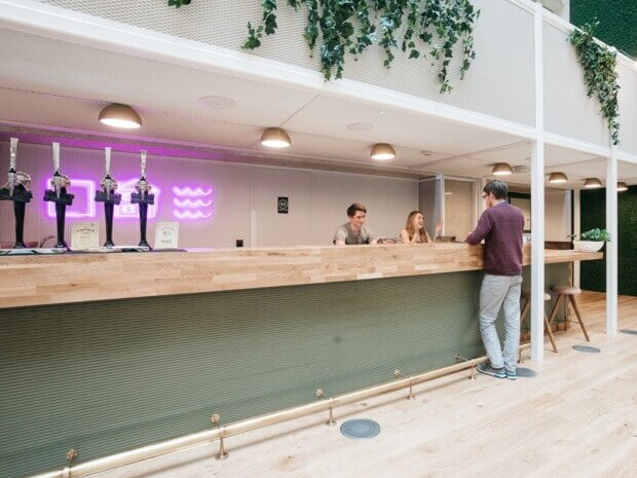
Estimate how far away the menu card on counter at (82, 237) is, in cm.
207.8
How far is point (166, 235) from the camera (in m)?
2.337
